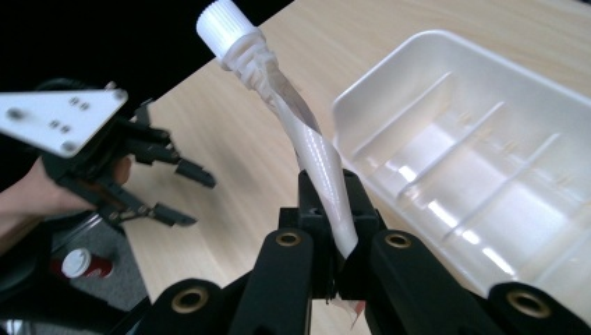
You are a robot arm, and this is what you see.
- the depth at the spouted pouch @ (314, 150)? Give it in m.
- 0.087 meters
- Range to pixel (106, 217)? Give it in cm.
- 25.6 centimeters
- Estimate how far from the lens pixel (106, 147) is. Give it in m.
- 0.266 meters
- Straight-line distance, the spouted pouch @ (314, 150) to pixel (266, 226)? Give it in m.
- 0.258 meters
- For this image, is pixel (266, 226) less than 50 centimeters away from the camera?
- Yep
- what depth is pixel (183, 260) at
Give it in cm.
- 34.1 centimeters
